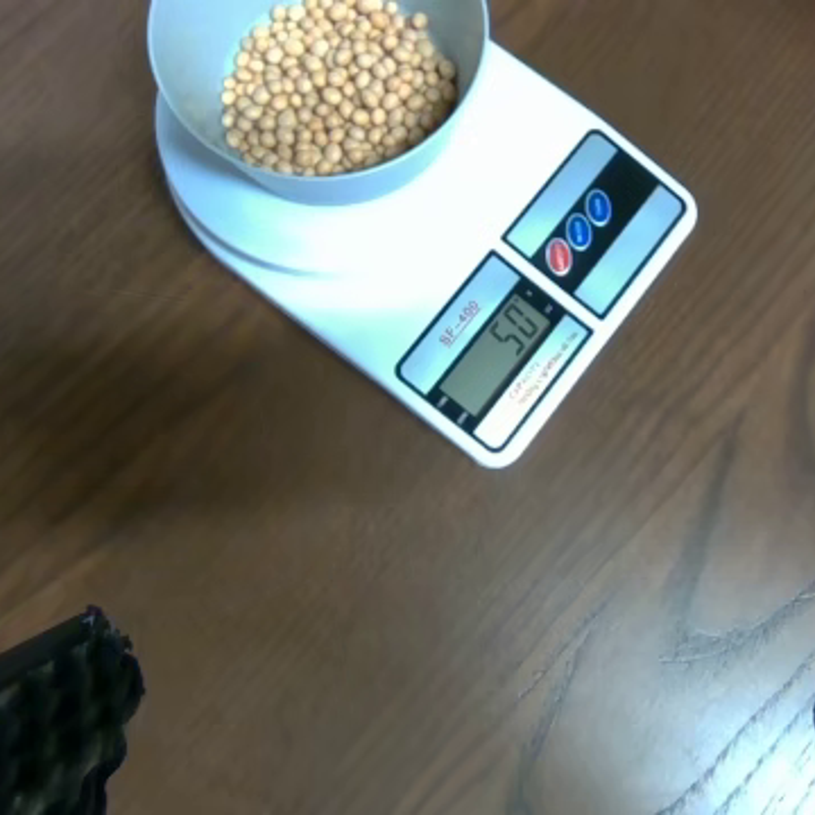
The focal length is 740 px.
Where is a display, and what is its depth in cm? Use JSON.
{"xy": [505, 342], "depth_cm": 30.7}
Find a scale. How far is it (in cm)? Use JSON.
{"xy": [465, 281], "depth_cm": 30.7}
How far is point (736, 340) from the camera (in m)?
0.330
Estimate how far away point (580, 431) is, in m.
0.319
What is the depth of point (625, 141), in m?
0.325
